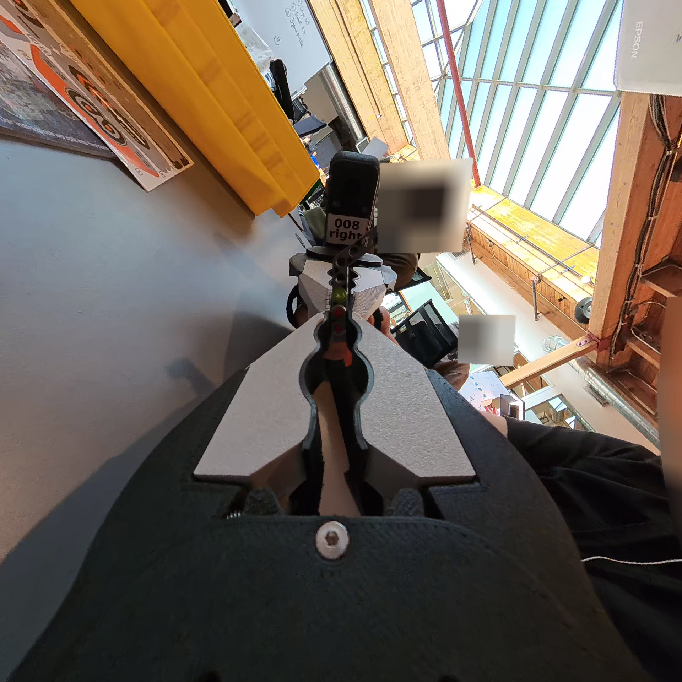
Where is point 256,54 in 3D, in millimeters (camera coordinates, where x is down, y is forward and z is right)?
(-1245, 1242, -368)

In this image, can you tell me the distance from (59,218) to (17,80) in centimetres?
8.5

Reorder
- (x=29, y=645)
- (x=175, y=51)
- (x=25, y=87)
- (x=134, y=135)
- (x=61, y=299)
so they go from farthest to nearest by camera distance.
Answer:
(x=175, y=51) → (x=134, y=135) → (x=25, y=87) → (x=61, y=299) → (x=29, y=645)

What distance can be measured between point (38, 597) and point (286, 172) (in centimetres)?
39.2

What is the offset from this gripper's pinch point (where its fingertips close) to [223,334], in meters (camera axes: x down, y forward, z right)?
(0.010, 0.032, -0.075)

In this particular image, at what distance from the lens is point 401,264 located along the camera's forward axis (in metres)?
1.42

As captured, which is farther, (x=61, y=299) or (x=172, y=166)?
(x=172, y=166)

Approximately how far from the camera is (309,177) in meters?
0.36

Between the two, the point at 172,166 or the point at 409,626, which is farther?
the point at 172,166

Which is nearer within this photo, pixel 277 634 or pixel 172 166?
pixel 277 634

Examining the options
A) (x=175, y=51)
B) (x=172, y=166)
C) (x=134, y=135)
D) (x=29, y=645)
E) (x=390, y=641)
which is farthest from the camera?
(x=175, y=51)

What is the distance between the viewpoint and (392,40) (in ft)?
15.97

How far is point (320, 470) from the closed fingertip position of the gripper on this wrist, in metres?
0.11

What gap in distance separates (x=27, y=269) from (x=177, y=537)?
11.3 centimetres

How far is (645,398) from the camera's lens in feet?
12.66

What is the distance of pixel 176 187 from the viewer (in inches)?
9.15

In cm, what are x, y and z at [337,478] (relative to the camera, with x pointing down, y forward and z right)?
(10.3, 21.4, -0.3)

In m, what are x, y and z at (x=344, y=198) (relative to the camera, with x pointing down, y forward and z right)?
(-0.129, 0.259, 0.003)

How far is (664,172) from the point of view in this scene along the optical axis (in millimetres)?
2270

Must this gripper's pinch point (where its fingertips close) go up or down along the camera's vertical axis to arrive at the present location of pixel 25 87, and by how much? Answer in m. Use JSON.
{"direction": "up", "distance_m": 0.112}

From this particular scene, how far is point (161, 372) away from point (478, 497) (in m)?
0.13

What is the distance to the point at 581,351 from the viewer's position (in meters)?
4.00

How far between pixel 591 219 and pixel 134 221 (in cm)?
658.6

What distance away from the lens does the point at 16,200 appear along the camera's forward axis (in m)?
0.11

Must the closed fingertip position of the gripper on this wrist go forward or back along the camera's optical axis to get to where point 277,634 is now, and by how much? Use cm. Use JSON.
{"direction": "back", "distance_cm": 11.2}

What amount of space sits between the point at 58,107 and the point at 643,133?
10.935 feet

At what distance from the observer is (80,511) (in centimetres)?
8.0
